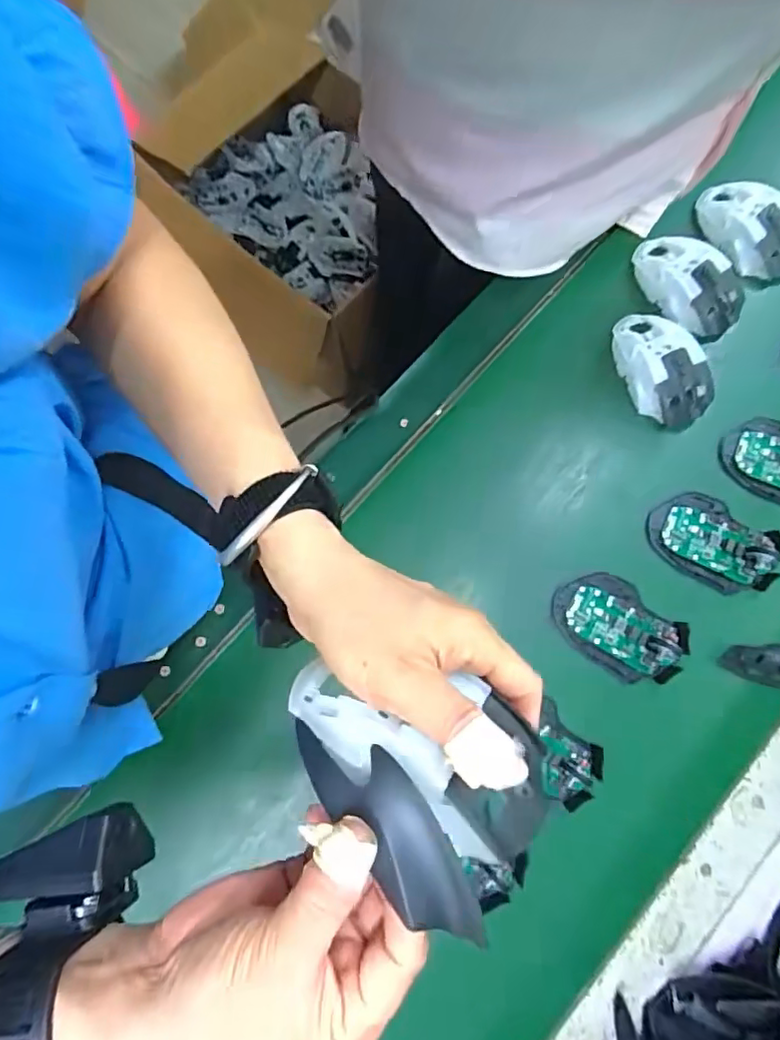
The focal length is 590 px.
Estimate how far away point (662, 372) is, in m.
0.537
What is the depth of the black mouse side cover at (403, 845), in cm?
22.5
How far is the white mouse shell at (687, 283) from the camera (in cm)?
57.2
